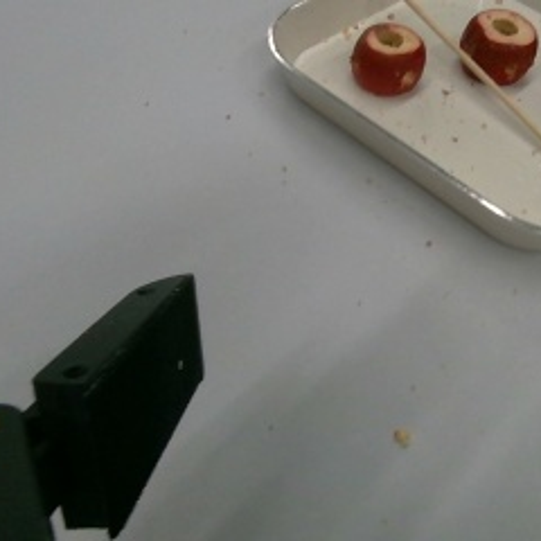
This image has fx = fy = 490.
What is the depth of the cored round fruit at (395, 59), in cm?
19.2
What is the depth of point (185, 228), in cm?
15.9
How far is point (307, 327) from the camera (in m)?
0.143
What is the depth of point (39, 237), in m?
0.152
